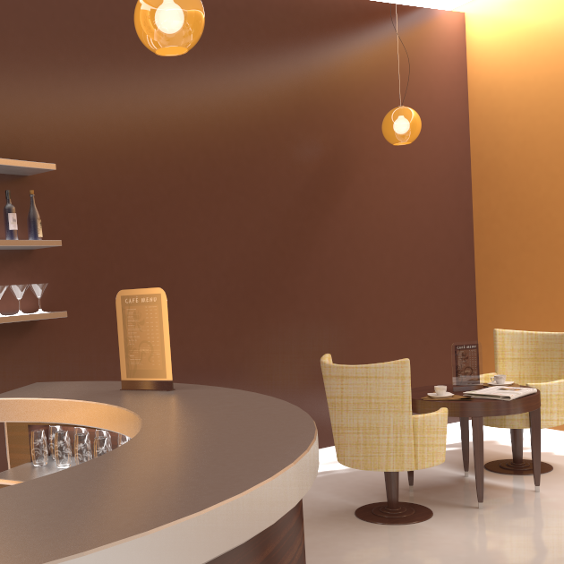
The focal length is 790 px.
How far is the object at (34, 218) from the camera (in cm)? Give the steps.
Edge pixels: (32, 189), (35, 240)
Physical size: about 30.1 cm
Apparent size = sqrt((35 - 32)^2 + (240 - 189)^2) = 51 px
Distance = focal length * physical size / apparent size = 790 * 30.1 / 51 = 466.3 cm
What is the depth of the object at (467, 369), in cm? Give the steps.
Edge pixels: (464, 342), (466, 389)
Physical size: about 31.3 cm
Apparent size = sqrt((466 - 464)^2 + (389 - 342)^2) = 47 px
Distance = focal length * physical size / apparent size = 790 * 31.3 / 47 = 526.1 cm
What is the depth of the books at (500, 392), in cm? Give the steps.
Edge pixels: (464, 392), (532, 393)
Physical size: about 43.8 cm
Apparent size = sqrt((532 - 464)^2 + (393 - 392)^2) = 68 px
Distance = focal length * physical size / apparent size = 790 * 43.8 / 68 = 508.9 cm
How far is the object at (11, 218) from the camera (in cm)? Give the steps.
Edge pixels: (8, 189), (11, 240)
Physical size: about 29.1 cm
Apparent size = sqrt((11 - 8)^2 + (240 - 189)^2) = 51 px
Distance = focal length * physical size / apparent size = 790 * 29.1 / 51 = 450.8 cm
